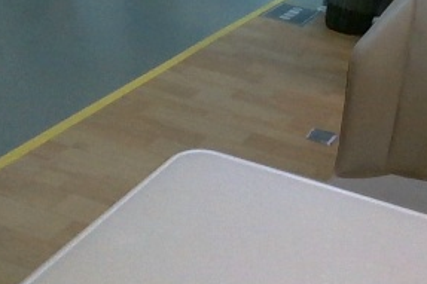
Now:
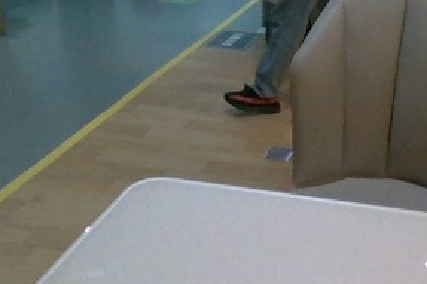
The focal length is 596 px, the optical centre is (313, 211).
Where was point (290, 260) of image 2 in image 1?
[329, 257]
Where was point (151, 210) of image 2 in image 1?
[194, 182]
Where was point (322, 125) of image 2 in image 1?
[373, 117]
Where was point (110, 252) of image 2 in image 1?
[150, 219]
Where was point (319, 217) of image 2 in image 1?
[363, 216]
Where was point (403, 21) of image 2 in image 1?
out of view
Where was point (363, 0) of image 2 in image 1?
out of view
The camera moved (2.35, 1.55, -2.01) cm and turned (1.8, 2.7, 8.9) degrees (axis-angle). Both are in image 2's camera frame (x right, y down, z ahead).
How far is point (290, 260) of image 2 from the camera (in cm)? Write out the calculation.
Match in image 1: (329, 257)
Lens distortion: small
Without the rotation = (329, 257) rotated by (-1.8, -2.7, -8.9) degrees = (309, 275)
Parallax in x = 309 − 290 = 19 px
Pixels from centre = 309 − 313 = -4 px
Depth = (focal length × move right − pixels from centre × move ahead) ÷ parallax = (596 × 2.35 − (-4) × (-2.01)) ÷ 19 = (1400.6 − 8.04) ÷ 19 = 1392.56 ÷ 19 = 73.3 cm
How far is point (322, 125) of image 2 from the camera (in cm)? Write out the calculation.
Match in image 1: (373, 117)
Lens distortion: small
Without the rotation = (373, 117) rotated by (-1.8, -2.7, -8.9) degrees = (331, 130)
Parallax in x = 331 − 322 = 9 px, too small to triangulate
Depth ≈ 142.8 cm
